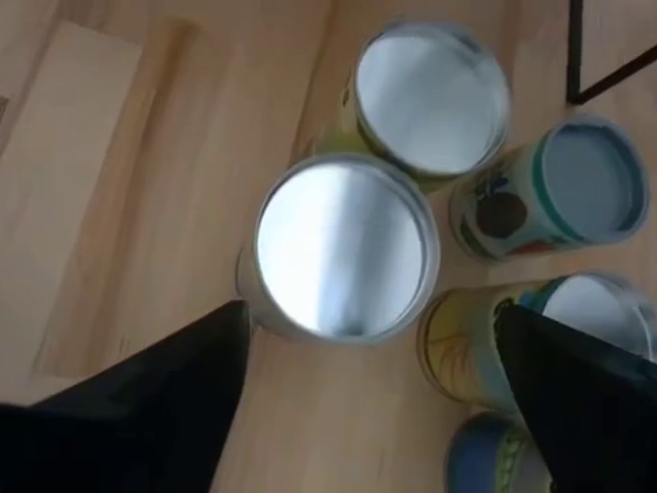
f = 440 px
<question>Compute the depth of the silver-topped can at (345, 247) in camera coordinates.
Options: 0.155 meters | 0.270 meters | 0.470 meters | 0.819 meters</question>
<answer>0.155 meters</answer>
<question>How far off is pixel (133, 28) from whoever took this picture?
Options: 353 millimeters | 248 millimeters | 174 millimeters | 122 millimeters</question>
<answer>248 millimeters</answer>
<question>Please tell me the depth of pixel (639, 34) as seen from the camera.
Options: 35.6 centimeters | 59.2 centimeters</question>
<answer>35.6 centimeters</answer>
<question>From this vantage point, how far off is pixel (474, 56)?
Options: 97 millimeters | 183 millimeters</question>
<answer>183 millimeters</answer>
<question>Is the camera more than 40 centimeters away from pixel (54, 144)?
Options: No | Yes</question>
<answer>No</answer>
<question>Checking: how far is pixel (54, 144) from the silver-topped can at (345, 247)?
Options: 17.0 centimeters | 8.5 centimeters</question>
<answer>17.0 centimeters</answer>
